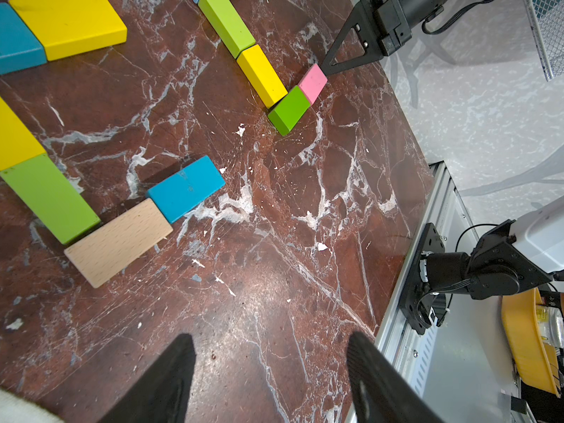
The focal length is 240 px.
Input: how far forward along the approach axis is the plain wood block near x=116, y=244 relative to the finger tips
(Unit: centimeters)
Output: 7
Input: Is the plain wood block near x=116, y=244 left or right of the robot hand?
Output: left
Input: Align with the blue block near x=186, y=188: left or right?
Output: left
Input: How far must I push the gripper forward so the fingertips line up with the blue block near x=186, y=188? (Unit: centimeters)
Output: 12
